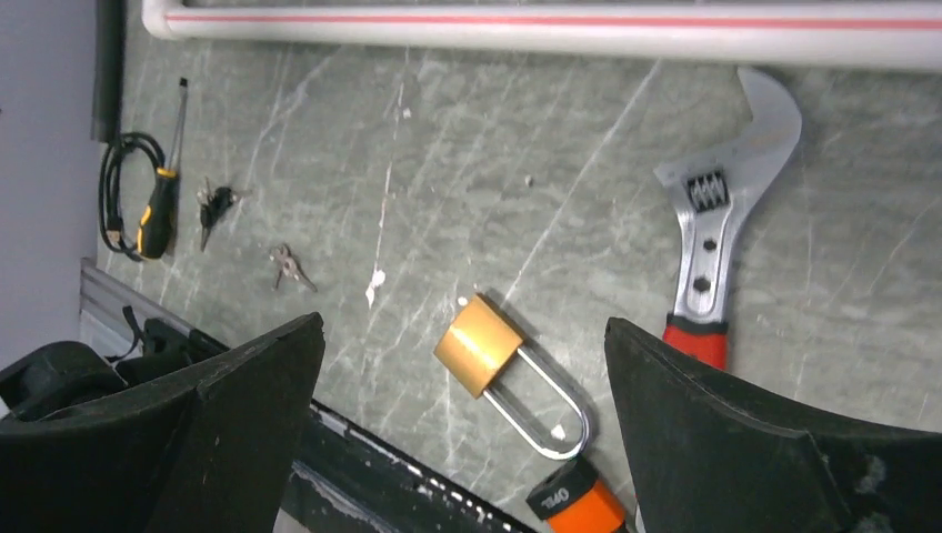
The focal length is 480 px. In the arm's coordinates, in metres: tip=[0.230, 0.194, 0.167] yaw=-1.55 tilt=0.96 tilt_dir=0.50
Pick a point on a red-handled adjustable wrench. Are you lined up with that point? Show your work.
Red-handled adjustable wrench: at (718, 180)
Going straight down, the gripper lands at: (619, 282)
Offset right in the picture ≈ 0.052 m
Offset up in the picture ≈ 0.054 m
Picture right, in the arm's axes = (cos(yaw), sin(yaw)) = (cos(-1.55), sin(-1.55)) = (0.021, -1.000)
Picture up, in the arm's axes = (-sin(yaw), cos(yaw)) = (1.000, 0.021)
Move = offset right × picture right + offset up × picture up = 0.052 × (0.021, -1.000) + 0.054 × (1.000, 0.021) = (0.055, -0.051) m
Target = tip + move = (0.230, 0.194) + (0.055, -0.051) = (0.285, 0.143) m
Distance to move = √(0.055² + (-0.051)²) = 0.075 m
Lined up (within 0.02 m)? 0.075 ≥ 0.02, so no
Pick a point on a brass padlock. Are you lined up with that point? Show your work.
Brass padlock: at (479, 344)
Going straight down, the gripper lands at: (619, 282)
Offset right in the picture ≈ -0.085 m
Offset up in the picture ≈ -0.043 m
Picture right, in the arm's axes = (cos(yaw), sin(yaw)) = (cos(-1.55), sin(-1.55)) = (0.021, -1.000)
Picture up, in the arm's axes = (-sin(yaw), cos(yaw)) = (1.000, 0.021)
Move = offset right × picture right + offset up × picture up = -0.085 × (0.021, -1.000) + (-0.043) × (1.000, 0.021) = (-0.045, 0.084) m
Target = tip + move = (0.230, 0.194) + (-0.045, 0.084) = (0.185, 0.278) m
Distance to move = √((-0.045)² + 0.084²) = 0.095 m
Lined up (within 0.02 m)? 0.095 ≥ 0.02, so no
